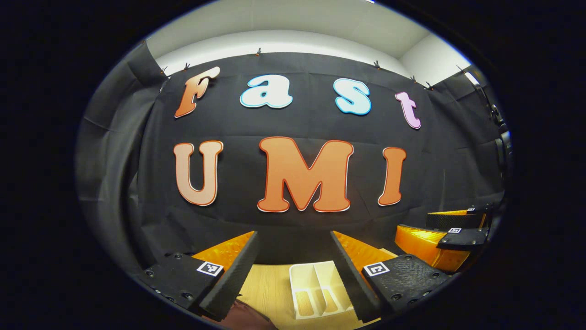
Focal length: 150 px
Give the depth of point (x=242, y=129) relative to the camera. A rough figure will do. 56 cm, roughly.
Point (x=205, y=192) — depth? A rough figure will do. Looks like 55 cm.
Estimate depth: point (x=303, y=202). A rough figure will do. 55 cm from the camera.
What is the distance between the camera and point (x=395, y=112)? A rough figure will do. Around 59 cm.
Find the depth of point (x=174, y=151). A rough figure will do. That's 55 cm.
